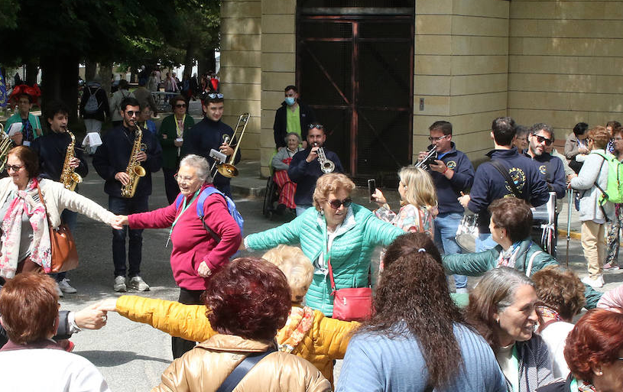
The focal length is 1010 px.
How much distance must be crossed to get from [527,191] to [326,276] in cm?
322

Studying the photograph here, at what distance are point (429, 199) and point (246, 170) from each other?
11385mm

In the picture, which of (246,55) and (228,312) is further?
(246,55)

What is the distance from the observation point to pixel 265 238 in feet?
21.4

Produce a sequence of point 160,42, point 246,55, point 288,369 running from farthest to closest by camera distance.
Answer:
point 160,42 → point 246,55 → point 288,369

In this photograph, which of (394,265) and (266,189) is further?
(266,189)

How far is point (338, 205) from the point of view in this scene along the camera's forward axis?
6289mm

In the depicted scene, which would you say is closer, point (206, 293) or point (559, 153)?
point (206, 293)

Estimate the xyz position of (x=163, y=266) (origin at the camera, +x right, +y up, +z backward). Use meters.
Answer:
(-1.69, -0.80, -11.41)

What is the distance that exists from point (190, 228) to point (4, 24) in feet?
46.9

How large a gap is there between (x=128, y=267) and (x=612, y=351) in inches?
295

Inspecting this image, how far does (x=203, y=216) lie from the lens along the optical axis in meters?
6.64

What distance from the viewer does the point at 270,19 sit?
56.8 ft

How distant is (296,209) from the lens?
12.2 m

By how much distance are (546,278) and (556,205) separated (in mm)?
5563

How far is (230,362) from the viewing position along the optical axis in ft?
11.1

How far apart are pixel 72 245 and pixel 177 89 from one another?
1677 inches

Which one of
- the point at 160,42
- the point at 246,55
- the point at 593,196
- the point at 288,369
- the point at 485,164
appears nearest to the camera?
the point at 288,369

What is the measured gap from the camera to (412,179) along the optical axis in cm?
770

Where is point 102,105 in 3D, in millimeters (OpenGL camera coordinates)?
(-4639, 2009, -22305)

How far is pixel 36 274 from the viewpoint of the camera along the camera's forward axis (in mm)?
3861

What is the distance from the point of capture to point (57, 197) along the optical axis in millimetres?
7709

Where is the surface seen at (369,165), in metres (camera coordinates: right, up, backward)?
(0.96, 0.51, -16.98)
